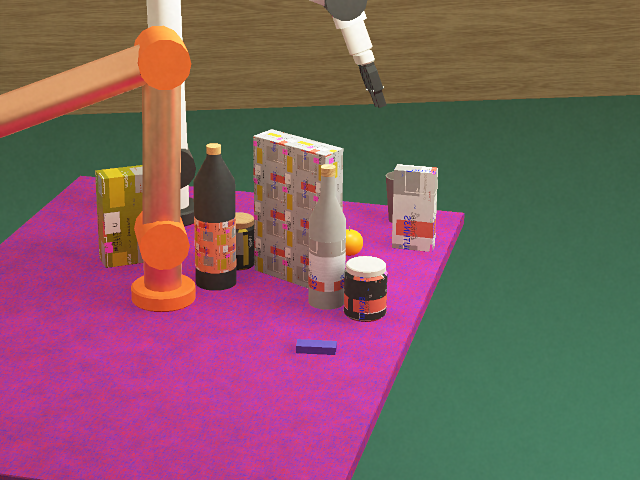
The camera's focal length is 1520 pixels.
[request] Depth reading at the bottle at column 327, row 246? Answer in a sentence.
[reply] That's 311 cm.
[request] Depth reading at the jar at column 365, row 289? Answer in a sentence.
[reply] That's 307 cm.
[request] Depth reading at point column 166, row 337? Answer in a sentence.
[reply] That's 303 cm.
